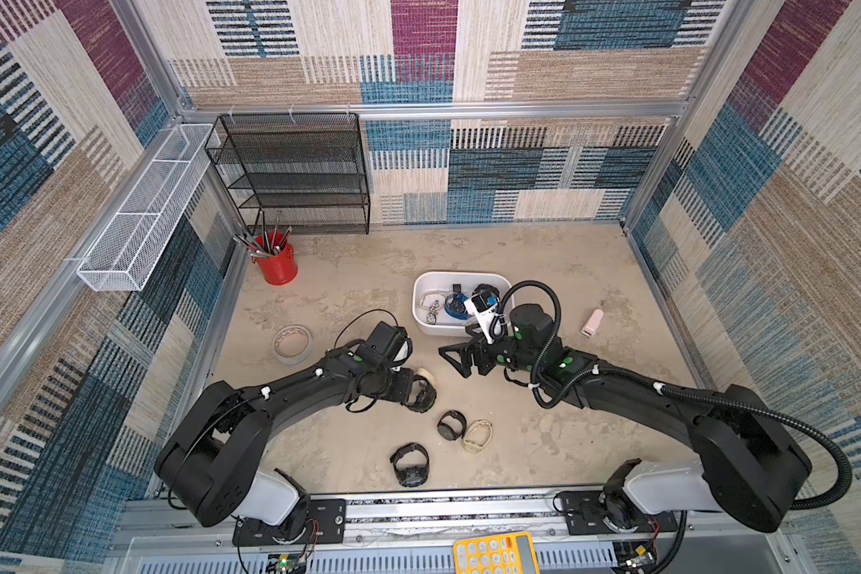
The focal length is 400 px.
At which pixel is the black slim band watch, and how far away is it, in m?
(452, 425), 0.856 m
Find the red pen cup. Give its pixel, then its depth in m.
(279, 268), 1.096 m
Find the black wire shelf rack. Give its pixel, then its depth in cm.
(320, 183), 115.5 cm
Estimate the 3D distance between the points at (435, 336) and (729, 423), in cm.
61.3
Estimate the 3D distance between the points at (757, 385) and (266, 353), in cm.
105.4
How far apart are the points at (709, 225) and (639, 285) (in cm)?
23.3
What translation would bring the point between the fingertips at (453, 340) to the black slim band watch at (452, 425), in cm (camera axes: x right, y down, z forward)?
-0.1, 18.4, 2.1
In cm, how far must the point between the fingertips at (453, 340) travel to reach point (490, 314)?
12.7
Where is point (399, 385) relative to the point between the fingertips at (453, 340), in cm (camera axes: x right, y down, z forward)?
-11.0, 8.1, -4.0
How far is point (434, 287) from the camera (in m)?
1.063
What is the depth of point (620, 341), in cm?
98.7
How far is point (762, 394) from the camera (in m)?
0.794
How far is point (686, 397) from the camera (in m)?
0.497
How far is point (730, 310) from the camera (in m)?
0.873
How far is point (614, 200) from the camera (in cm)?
121.7
